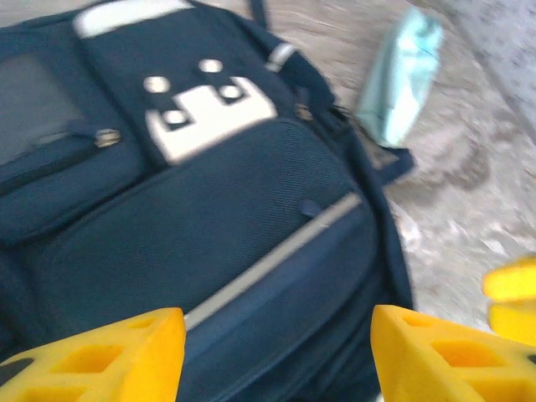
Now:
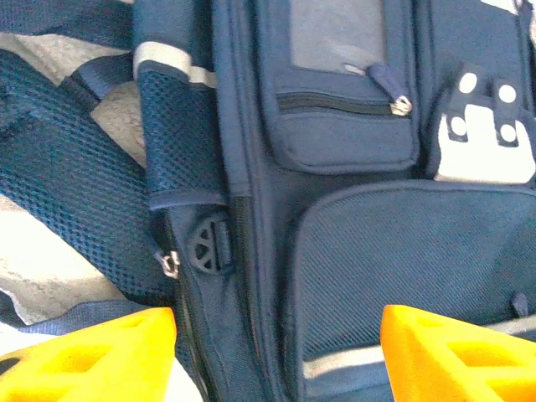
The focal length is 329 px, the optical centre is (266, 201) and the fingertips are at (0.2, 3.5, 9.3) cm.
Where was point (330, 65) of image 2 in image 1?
[22, 150]
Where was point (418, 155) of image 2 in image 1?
[144, 160]
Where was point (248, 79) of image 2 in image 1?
out of view
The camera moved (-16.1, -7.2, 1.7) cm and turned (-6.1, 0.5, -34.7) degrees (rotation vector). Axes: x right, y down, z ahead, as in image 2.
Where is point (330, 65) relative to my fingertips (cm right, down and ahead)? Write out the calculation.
In image 1: (22, 150)
Lens distortion: small
With the camera's turn undone = (22, 150) rotated by (6.1, -0.5, 34.7) degrees = (93, -24)
Parallax in x = 93 - 330 = -237 px
Pixels from centre = 93 - 266 = -173 px
Depth = (focal length × move right - pixels from centre × move ahead) / parallax = (329 × (-16.1) - (-173) × 1.7) / (-237) = (-5296.9 - (-294.1)) / (-237) = -5002.8 / (-237) = 21.1 cm
Right of the camera = (x - centre x) × depth / focal length = (330 - 266) × 21.1 / 329 = 4.1 cm
Down from the camera = (y - centre y) × depth / focal length = (65 - 201) × 21.1 / 329 = -8.7 cm
Offset = (right, down, depth) - fingertips = (4.1, -8.7, 21.1) - (0.2, 3.5, 9.3) = (3.9, -12.2, 11.8) cm
Would the fingertips close on that exact spot? no
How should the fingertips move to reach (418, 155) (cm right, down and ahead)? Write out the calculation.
In image 1: (144, 160)
Lens distortion: small
With the camera's turn undone = (144, 160) rotated by (6.1, -0.5, 34.7) degrees = (194, 60)
Parallax in x = 194 - 418 = -224 px
Pixels from centre = 194 - 266 = -72 px
Depth = (focal length × move right - pixels from centre × move ahead) / parallax = (329 × (-16.1) - (-72) × 1.7) / (-224) = (-5296.9 - (-122.4)) / (-224) = -5174.5 / (-224) = 23.1 cm
Right of the camera = (x - centre x) × depth / focal length = (418 - 266) × 23.1 / 329 = 10.7 cm
Down from the camera = (y - centre y) × depth / focal length = (155 - 201) × 23.1 / 329 = -3.2 cm
Offset = (right, down, depth) - fingertips = (10.7, -3.2, 23.1) - (0.2, 3.5, 9.3) = (10.5, -6.7, 13.8) cm
Would the fingertips close on that exact spot? no
